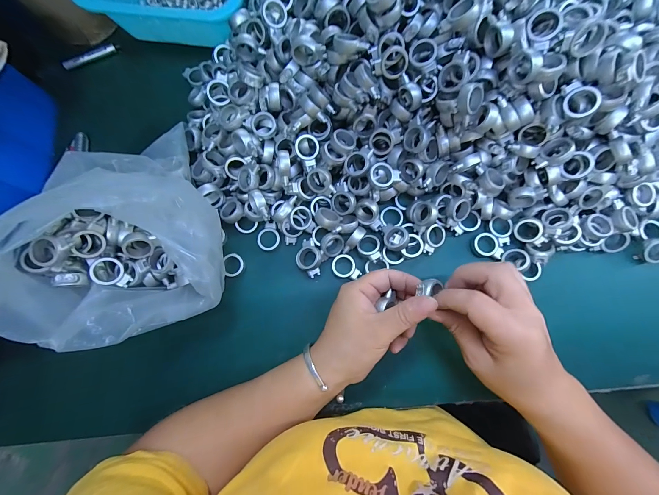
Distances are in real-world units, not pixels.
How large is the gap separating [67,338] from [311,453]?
0.216 metres

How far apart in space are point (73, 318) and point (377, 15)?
0.377m

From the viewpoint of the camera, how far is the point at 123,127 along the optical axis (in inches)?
16.45

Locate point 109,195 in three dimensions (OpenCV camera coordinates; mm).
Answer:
(-156, -37, 204)

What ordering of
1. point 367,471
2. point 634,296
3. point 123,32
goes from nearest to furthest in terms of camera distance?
point 367,471 < point 634,296 < point 123,32

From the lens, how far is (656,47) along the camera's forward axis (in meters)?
0.260

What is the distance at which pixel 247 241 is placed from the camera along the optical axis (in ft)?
1.073

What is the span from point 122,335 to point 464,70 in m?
0.386

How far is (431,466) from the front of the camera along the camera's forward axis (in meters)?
0.204

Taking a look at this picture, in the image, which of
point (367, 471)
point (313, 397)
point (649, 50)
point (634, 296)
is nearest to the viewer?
point (367, 471)

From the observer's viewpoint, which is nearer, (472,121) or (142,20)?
(472,121)

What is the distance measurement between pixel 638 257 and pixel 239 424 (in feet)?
1.448

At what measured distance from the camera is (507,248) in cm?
31.7

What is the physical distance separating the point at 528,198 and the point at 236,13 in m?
0.367

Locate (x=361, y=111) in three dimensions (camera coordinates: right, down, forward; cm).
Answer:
(3.3, -13.8, 29.1)

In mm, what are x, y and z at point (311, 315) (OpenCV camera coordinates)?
(-20, 76, 320)

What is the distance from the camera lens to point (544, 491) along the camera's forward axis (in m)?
0.189

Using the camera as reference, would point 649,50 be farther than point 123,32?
No

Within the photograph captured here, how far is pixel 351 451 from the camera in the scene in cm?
20.0

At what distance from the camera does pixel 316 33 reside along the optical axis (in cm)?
27.6

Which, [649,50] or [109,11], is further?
[109,11]

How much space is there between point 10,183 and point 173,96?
21.0cm

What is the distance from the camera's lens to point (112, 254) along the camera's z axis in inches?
10.97
